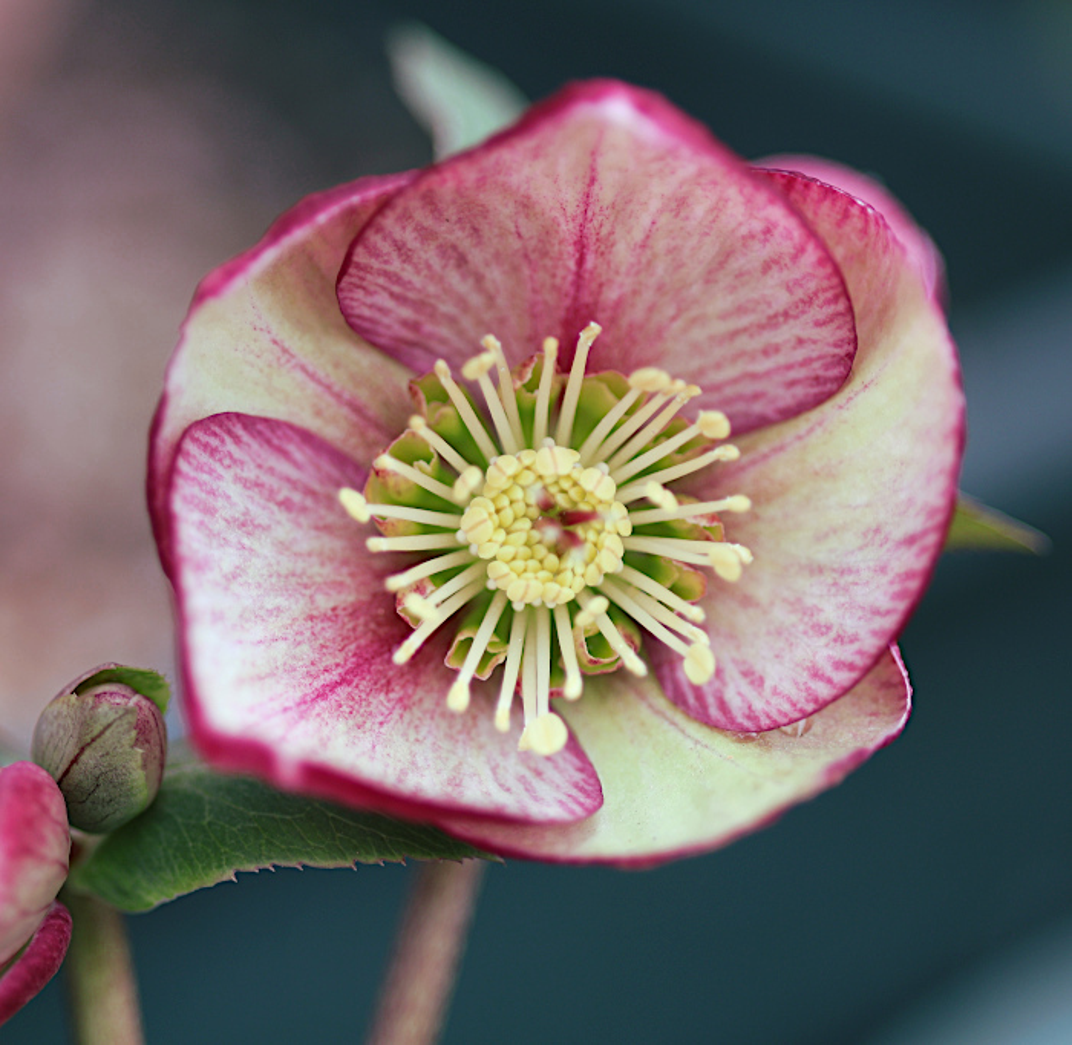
What's the range from the camera to the ring of stamens? Roughly is fine.
about 156mm

Is distance camera to the flower bud at (103, 748) smaller than 80mm?
no

How far is the pink and white petal at (835, 500) from me, looking through this camera? Roughly is fine.
about 149mm

Can you tell how far the surface at (927, 391) is from the camera? Roughly is fine.
about 137mm

How far into the scene is the surface at (330, 400), counting from the camera? Roughly is fine.
about 153mm

What's the depth of the surface at (771, 673) in this frame? Roughly is fine.
about 149mm

What is the direct line distance between the flower bud at (103, 748) and the pink and white petal at (835, 500)? Roughly is fine.
about 59mm

